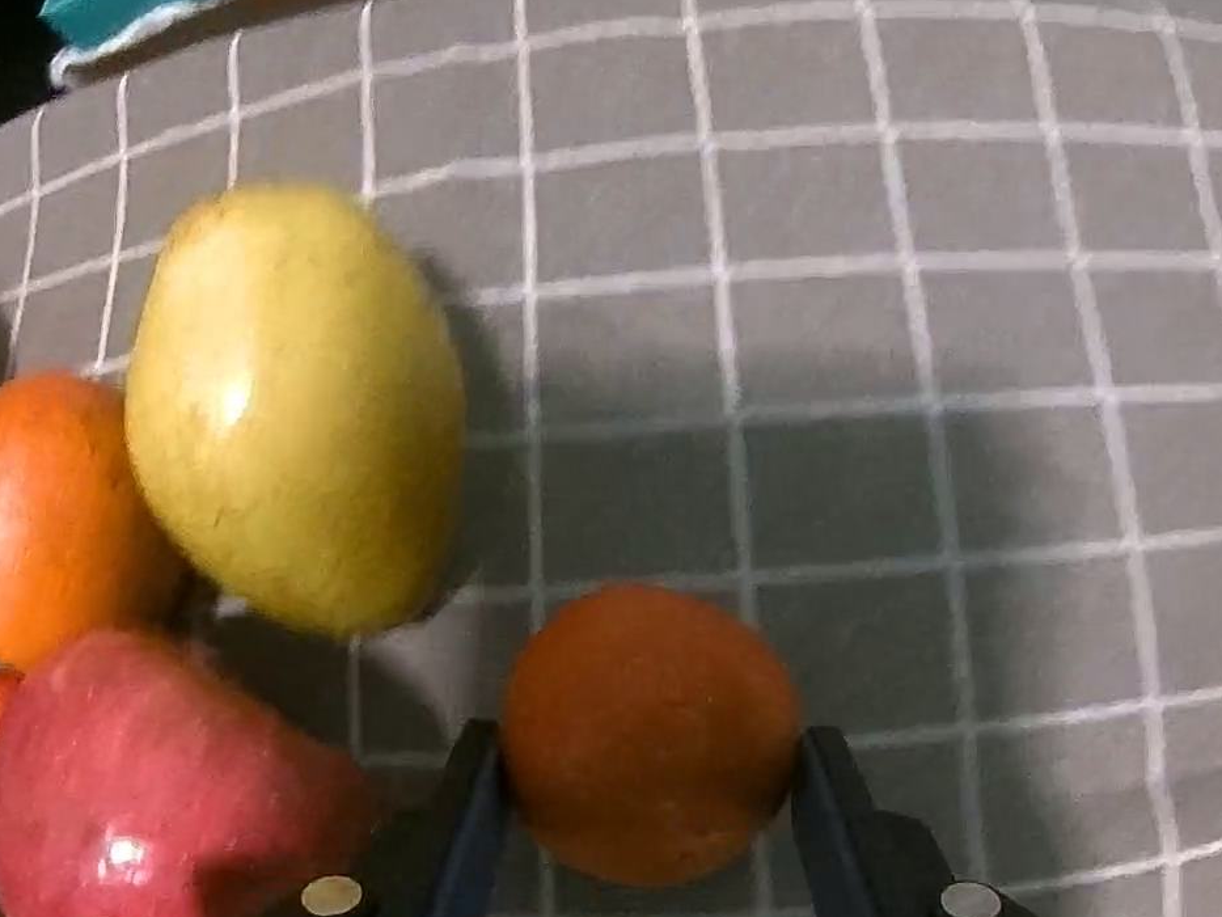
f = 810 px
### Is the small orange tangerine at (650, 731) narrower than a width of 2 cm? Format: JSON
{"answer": false}

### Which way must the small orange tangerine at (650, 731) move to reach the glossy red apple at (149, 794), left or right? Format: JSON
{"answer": "left"}

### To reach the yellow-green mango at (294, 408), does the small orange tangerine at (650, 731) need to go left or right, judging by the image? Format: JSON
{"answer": "left"}

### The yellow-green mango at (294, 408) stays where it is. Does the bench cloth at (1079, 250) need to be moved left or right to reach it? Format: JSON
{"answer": "left"}

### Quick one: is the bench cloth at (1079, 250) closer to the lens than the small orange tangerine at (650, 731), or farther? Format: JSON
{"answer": "farther"}

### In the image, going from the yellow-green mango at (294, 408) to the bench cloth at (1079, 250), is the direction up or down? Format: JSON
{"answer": "up"}

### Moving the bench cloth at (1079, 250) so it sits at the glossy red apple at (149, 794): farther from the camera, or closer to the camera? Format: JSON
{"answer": "closer"}

